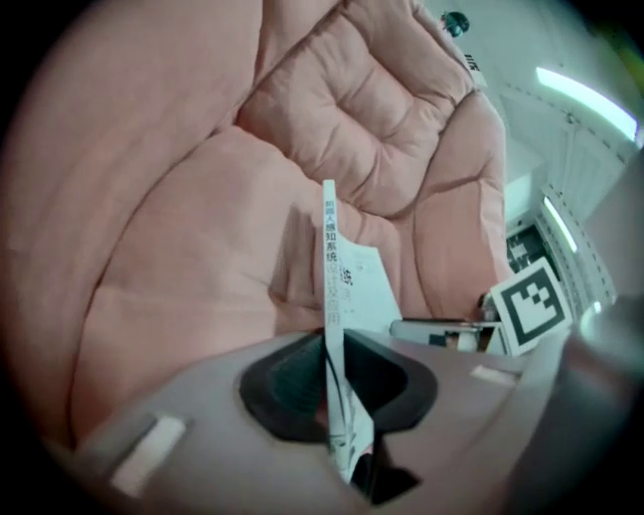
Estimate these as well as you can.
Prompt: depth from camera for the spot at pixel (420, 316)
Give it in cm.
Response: 21.2

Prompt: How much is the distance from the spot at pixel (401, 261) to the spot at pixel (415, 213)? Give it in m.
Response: 0.114

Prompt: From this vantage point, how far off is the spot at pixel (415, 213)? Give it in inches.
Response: 11.1

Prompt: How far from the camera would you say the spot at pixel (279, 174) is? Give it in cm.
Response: 14.9

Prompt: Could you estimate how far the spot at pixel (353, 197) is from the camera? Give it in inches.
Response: 10.4

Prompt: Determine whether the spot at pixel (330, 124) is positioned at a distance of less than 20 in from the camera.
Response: yes

